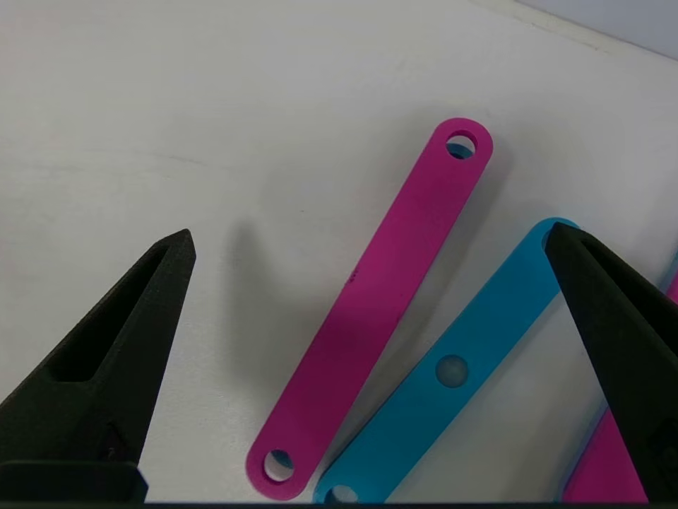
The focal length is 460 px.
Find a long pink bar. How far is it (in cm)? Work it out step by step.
Location: (342, 354)
Opposite edges: (341, 292), (396, 323)
Size in pixels = √((396 − 341)² + (323 − 292)²) = 63 px
Physical size ≈ 1.9 cm
Depth = focal length × physical size / size in pixels = 460 × 1.9 / 63 = 13.9 cm
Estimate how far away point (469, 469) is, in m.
0.139
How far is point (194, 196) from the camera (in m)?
0.163
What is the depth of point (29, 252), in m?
0.166
